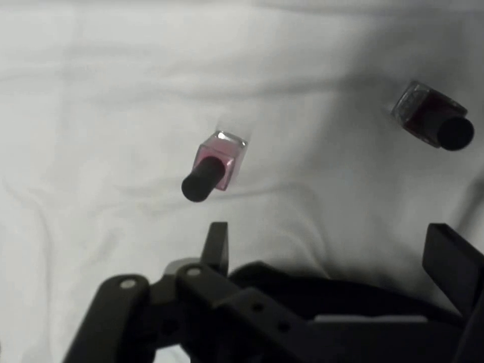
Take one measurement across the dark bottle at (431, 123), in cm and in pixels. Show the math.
Actual size ~ 2.9 cm
Endpoints: (421, 140), (449, 97)
Apparent size = sqrt((449 - 421)**2 + (140 - 97)**2) = 51 px
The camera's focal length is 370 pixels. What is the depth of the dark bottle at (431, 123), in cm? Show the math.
Depth = focal length * actual size / apparent size = 370 * 2.9 / 51 = 21.0 cm
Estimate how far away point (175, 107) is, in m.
0.284
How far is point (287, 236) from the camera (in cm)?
30.4
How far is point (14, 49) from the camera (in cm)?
29.0
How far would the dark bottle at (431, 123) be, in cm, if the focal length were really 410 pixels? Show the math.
Depth = focal length * actual size / apparent size = 410 * 2.9 / 51 = 23.3 cm
